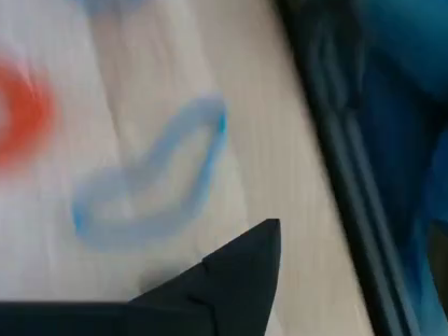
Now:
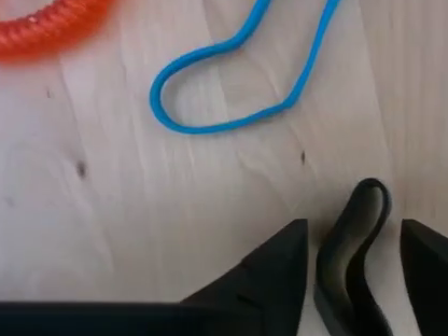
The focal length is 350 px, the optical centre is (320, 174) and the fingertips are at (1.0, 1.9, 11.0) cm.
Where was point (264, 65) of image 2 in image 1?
[165, 187]
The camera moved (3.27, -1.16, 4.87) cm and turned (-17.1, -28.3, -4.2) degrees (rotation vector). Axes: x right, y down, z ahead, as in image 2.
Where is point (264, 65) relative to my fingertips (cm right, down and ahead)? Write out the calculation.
In image 1: (165, 187)
Lens distortion: small
Corrected for the turn = (165, 187) rotated by (17.1, 28.3, 4.2) degrees = (349, 77)
Shift in x = 349 - 264 = 85 px
Pixels from centre = 349 - 320 = 29 px
Depth = (focal length · move right - pixels from centre · move ahead) / shift = (350 · 3.27 - 29 · 4.87) / 85 = (1144.5 - 141.23) / 85 = 1003.27 / 85 = 11.8 cm
Right of the camera = (x - centre x) · depth / focal length = (264 - 320) · 11.8 / 350 = -1.9 cm
Down from the camera = (y - centre y) · depth / focal length = (65 - 174) · 11.8 / 350 = -3.7 cm
Offset = (right, down, depth) - fingertips = (-1.9, -3.7, 11.8) - (1.0, 1.9, 11.0) = (-2.9, -5.6, 0.8) cm
If I closed now, would that point be between the fingertips? no
